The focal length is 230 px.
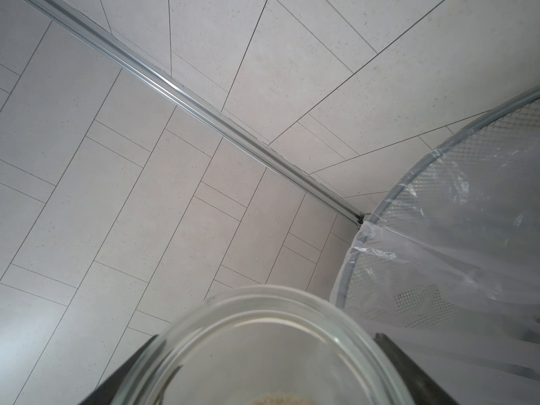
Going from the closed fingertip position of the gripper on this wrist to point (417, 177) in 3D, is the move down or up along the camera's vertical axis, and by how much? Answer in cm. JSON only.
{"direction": "up", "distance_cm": 7.5}

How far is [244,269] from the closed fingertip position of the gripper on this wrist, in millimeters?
511

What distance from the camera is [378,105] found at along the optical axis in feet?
1.078

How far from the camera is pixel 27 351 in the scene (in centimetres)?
43.0

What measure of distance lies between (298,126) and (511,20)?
0.295 meters

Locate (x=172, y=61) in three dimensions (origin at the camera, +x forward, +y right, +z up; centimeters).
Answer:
(45.4, -19.2, 25.6)

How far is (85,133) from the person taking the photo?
481 millimetres

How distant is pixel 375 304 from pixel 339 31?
0.888 feet

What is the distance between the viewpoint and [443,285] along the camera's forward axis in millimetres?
193

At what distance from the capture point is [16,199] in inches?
17.28

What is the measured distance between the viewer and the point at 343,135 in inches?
16.52

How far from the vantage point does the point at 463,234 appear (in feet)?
0.607

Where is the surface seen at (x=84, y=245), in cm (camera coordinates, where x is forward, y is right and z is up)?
(47.3, -39.8, -8.7)

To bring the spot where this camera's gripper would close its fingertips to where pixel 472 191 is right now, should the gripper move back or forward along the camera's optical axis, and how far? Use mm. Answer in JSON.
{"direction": "forward", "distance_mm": 89}

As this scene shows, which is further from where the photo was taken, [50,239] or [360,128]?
[50,239]

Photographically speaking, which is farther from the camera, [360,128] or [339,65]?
[360,128]

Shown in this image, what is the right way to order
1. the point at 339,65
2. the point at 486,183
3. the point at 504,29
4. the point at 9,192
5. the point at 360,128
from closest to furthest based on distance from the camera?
1. the point at 486,183
2. the point at 504,29
3. the point at 339,65
4. the point at 360,128
5. the point at 9,192

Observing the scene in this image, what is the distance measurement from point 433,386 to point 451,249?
16.1 cm

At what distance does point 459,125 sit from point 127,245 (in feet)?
2.044

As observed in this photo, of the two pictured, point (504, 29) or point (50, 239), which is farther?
point (50, 239)

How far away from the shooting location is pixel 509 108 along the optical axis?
0.156m

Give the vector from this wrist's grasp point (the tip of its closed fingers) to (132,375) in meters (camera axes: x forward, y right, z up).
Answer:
(-0.023, -0.043, 0.003)

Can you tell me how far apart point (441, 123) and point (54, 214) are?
69.7cm

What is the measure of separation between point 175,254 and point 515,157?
56.2cm

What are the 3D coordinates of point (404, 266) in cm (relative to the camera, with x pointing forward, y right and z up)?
(20.0, 11.8, -5.3)

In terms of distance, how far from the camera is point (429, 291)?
0.649ft

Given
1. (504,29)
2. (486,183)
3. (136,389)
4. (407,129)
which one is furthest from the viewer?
(407,129)
